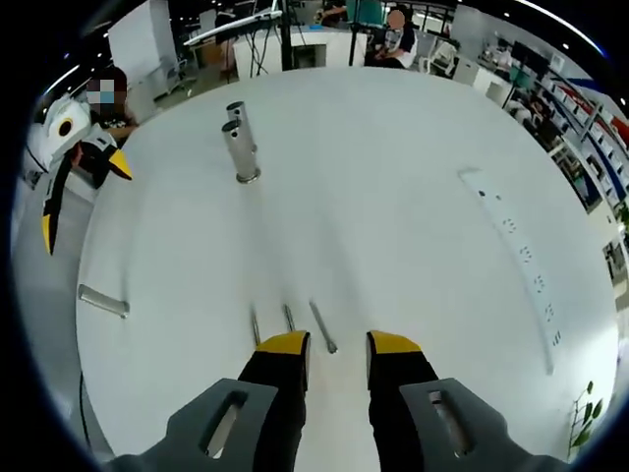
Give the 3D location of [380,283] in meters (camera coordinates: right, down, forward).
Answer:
(0.040, 0.033, 0.151)

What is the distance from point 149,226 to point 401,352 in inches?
10.12

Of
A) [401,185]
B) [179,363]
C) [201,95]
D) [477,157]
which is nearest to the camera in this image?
[179,363]

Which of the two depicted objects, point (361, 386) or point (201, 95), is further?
point (201, 95)

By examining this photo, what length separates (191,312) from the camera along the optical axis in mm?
133

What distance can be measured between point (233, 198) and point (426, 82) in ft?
1.96

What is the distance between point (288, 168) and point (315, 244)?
0.307 feet

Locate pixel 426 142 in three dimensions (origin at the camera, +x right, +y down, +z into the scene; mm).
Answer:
(138, -137, 245)

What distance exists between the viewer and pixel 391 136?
0.801 feet

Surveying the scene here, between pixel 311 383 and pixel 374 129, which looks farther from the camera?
pixel 374 129

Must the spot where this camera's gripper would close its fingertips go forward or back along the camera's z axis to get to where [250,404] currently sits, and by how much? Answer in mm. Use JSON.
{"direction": "back", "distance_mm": 78}

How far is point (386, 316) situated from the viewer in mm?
140

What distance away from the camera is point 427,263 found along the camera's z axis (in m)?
0.16

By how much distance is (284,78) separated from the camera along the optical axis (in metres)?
0.36

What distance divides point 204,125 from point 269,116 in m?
0.12

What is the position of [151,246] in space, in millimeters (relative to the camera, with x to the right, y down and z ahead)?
(-182, 6, 158)

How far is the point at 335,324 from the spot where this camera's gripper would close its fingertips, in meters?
0.01

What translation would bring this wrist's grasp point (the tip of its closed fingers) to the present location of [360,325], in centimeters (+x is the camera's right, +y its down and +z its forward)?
(1.9, -0.2, 1.1)

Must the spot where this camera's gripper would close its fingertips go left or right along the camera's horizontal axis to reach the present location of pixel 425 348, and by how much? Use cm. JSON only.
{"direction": "right", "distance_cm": 6.8}

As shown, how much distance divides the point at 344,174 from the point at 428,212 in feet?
0.30

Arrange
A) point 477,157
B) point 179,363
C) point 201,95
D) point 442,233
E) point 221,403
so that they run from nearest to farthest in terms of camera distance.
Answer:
point 221,403
point 179,363
point 442,233
point 477,157
point 201,95

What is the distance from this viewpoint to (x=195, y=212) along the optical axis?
0.584ft

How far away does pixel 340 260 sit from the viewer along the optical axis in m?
0.16

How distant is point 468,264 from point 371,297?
10.0 cm

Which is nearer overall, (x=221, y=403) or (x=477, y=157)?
(x=221, y=403)

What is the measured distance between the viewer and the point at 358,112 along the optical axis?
10.72 inches

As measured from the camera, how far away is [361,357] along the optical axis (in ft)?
0.41
